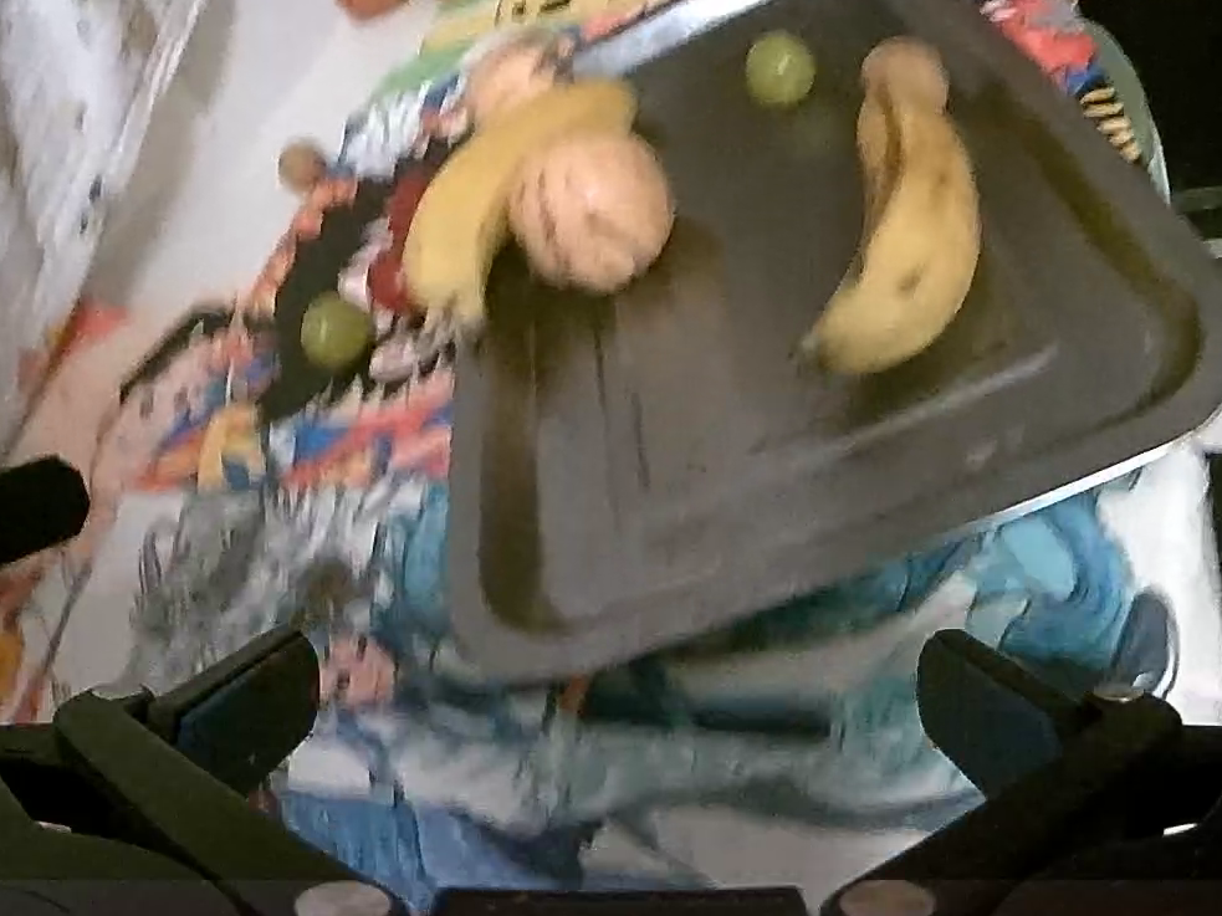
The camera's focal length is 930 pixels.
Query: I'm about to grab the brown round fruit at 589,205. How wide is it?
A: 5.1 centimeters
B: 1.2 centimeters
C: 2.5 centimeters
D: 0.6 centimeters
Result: A
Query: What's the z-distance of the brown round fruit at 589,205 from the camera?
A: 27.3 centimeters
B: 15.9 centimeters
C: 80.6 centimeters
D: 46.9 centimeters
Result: A
